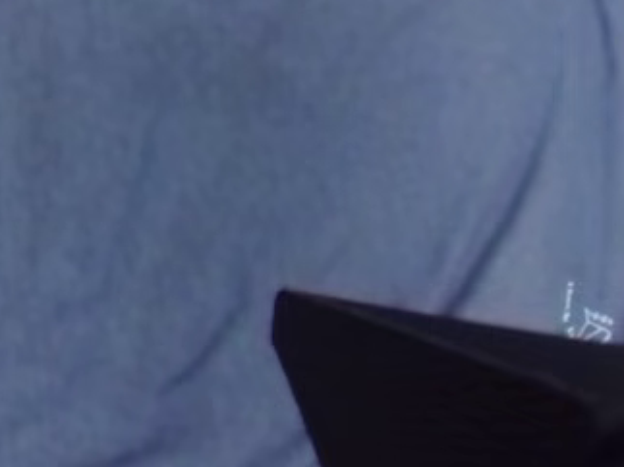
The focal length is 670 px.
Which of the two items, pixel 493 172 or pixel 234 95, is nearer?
pixel 234 95

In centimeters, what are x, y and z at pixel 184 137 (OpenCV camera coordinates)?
(-4.9, -3.7, 25.4)

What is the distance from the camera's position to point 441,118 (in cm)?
34.0

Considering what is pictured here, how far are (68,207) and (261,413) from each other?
12.6cm

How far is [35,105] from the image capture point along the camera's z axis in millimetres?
219

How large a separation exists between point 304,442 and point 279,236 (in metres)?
0.098

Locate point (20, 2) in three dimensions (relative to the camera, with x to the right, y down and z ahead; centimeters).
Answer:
(-10.2, -8.3, 21.2)

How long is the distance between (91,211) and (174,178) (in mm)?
36

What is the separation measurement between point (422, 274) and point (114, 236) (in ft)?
0.536

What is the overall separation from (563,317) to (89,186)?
323mm

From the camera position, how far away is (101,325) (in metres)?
0.240

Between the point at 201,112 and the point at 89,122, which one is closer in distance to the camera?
the point at 89,122

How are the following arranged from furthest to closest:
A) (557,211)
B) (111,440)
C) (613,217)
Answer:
(613,217) → (557,211) → (111,440)

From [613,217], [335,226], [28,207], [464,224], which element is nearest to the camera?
[28,207]

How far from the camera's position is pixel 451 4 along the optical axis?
0.344 meters

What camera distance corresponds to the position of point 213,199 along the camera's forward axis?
0.264 metres

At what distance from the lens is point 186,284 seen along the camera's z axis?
26.0 cm

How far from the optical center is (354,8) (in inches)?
11.93

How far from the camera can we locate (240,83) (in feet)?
0.879

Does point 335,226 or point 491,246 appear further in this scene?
point 491,246

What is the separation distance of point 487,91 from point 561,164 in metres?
0.087

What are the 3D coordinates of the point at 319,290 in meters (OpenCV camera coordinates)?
(0.004, 0.025, 0.300)

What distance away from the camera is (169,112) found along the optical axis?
25.0 centimetres
